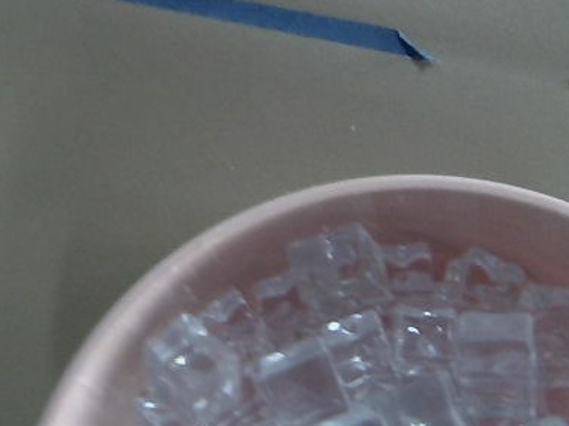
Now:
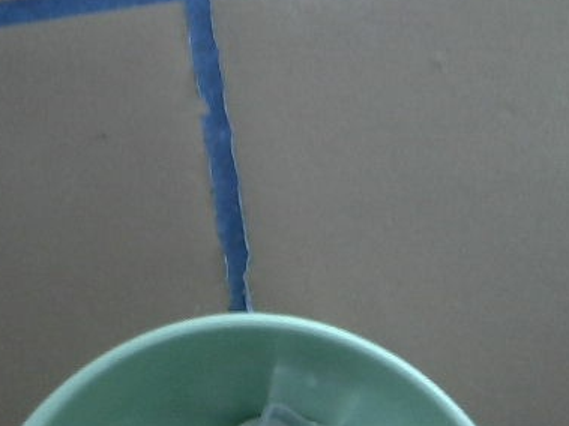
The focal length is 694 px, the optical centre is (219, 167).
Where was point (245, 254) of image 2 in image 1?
out of view
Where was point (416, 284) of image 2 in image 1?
out of view
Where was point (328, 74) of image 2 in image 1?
out of view
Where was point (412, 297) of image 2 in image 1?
out of view
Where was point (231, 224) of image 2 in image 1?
out of view
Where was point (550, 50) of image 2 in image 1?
out of view
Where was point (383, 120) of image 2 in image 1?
out of view
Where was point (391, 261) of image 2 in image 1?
out of view
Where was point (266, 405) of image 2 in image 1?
out of view
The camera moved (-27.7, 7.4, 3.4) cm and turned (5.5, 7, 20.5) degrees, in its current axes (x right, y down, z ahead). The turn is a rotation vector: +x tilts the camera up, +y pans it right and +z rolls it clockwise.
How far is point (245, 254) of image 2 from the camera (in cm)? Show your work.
Same point in image 1: out of view, so can't triangulate
Depth by eye ≈ 22.7 cm
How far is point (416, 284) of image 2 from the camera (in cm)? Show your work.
Same point in image 1: out of view, so can't triangulate
Depth by eye ≈ 22.5 cm
